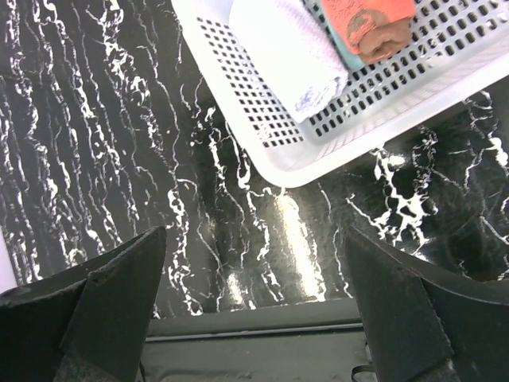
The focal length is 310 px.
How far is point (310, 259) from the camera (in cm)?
40.3
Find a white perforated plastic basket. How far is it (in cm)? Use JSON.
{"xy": [456, 56], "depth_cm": 30.6}
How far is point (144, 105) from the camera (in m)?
0.495
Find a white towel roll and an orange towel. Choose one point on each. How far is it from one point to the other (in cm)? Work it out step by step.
White towel roll: pixel (292, 53), depth ≈ 32.1 cm
Orange towel: pixel (374, 27), depth ≈ 28.2 cm
Gap across the image ≈ 7.1 cm
Depth gap = 32.1 − 28.2 = 3.9 cm
Straight-line distance = √(gap across the image² + depth gap²) = √(7.1² + 3.9²) = 8.1 cm
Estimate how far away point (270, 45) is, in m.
0.328
